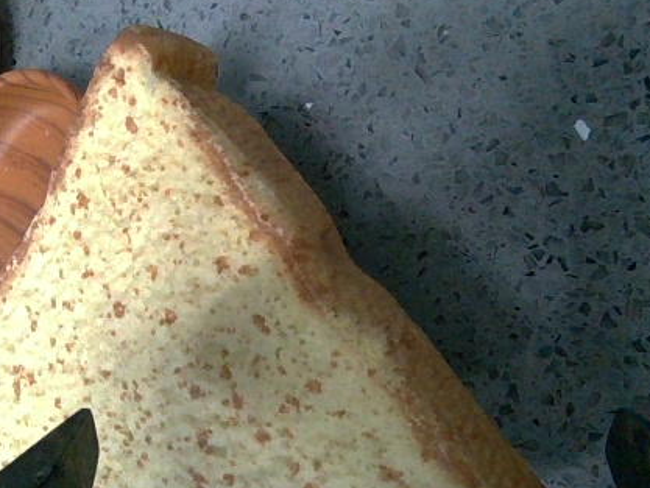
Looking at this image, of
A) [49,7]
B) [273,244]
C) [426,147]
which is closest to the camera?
[273,244]

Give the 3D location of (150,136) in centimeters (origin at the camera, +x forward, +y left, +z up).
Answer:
(10.8, 3.0, 1.9)

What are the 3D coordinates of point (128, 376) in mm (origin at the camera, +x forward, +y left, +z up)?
(117, 38, -26)

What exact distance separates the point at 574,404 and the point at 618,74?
0.195 ft

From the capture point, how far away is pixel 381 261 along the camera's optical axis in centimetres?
13.0

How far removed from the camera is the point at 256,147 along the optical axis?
0.355ft

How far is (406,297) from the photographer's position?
128 millimetres

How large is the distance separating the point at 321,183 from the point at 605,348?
0.06 metres

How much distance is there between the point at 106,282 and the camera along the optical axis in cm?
11.7

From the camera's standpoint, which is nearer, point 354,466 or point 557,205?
point 354,466

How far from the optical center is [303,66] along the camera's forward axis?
0.452 feet

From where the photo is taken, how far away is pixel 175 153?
0.10 metres

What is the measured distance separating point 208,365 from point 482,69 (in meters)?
0.08

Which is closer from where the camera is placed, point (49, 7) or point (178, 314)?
point (178, 314)

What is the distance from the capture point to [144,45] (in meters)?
0.11

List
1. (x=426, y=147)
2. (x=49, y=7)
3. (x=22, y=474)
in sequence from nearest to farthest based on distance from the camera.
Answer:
(x=22, y=474) < (x=426, y=147) < (x=49, y=7)

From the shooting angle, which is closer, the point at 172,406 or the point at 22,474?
the point at 22,474

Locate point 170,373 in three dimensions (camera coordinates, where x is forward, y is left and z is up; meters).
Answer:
(0.111, 0.028, -0.024)

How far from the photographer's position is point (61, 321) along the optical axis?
0.413ft

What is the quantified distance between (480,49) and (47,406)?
0.12 metres

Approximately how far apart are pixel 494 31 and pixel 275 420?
0.08 m

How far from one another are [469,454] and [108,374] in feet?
0.24

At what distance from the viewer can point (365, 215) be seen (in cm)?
13.1
